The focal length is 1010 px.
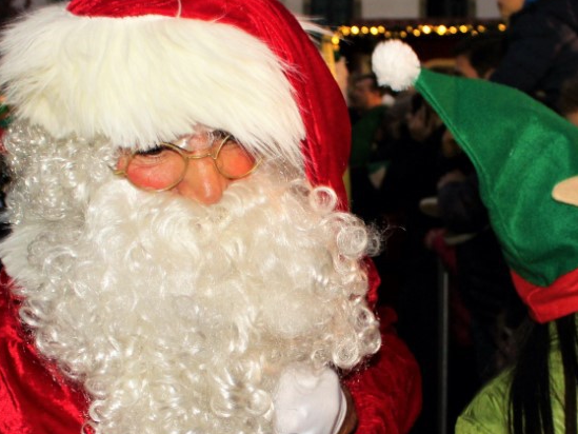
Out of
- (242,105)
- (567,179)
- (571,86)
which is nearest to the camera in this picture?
(242,105)

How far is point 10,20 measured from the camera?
2045 millimetres

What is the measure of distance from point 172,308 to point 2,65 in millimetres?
516

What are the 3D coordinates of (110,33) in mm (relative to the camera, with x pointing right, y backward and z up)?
(-291, -1669, 298)

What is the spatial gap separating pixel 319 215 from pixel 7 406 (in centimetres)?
62

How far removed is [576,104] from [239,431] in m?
2.38

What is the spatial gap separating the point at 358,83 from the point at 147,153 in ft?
20.7

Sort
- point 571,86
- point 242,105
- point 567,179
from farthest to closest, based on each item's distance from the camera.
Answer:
1. point 571,86
2. point 567,179
3. point 242,105

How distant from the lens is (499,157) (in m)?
2.19

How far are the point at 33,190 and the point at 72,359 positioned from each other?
0.33 m

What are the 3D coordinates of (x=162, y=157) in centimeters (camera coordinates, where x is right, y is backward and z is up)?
(-21, -171, 10)

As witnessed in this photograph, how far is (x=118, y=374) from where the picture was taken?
5.39 feet

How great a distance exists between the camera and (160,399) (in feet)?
5.40

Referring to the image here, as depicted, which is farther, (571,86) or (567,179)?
(571,86)

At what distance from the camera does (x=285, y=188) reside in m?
1.78

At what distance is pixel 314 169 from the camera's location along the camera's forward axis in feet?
5.91

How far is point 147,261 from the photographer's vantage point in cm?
166

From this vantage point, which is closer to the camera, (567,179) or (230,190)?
(230,190)

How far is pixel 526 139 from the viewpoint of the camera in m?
2.17

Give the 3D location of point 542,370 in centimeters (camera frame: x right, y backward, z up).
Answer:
(56, -218, -34)

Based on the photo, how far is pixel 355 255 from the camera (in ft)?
6.10

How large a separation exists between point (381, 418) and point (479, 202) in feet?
8.21

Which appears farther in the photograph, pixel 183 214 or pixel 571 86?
pixel 571 86
